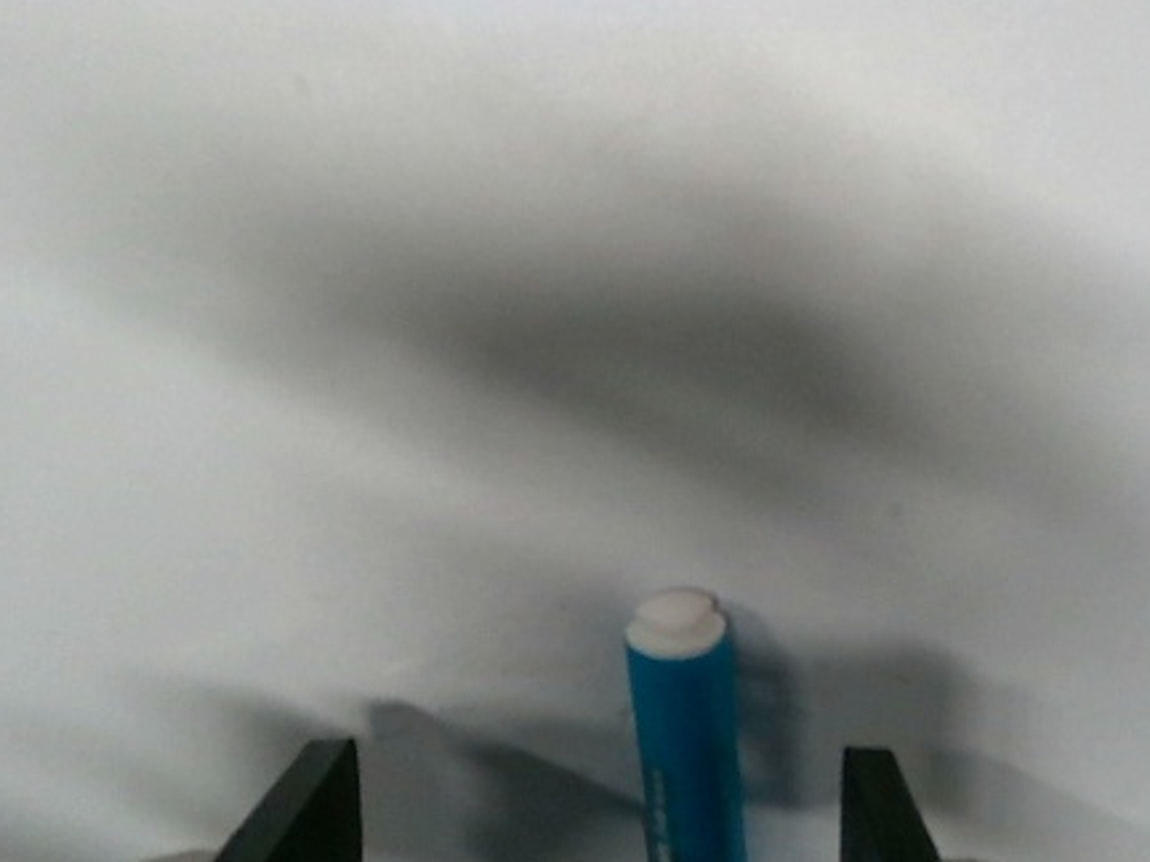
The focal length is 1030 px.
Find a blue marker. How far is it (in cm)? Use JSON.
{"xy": [677, 634], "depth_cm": 15.7}
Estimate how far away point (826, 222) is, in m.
0.15
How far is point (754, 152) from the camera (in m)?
0.15
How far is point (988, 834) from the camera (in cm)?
17.2
